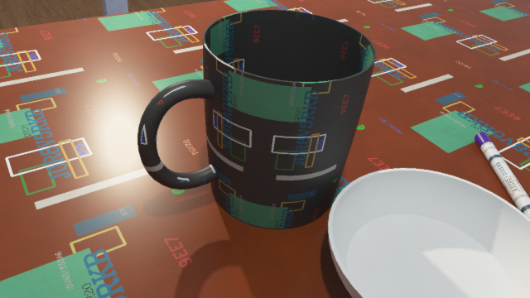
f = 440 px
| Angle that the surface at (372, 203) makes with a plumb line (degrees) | 32 |
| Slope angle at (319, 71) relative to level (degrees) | 88 |
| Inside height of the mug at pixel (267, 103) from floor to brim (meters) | 0.102 |
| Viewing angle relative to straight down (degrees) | 53 |
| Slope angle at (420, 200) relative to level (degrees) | 57 |
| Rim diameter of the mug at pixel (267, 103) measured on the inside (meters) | 0.094 |
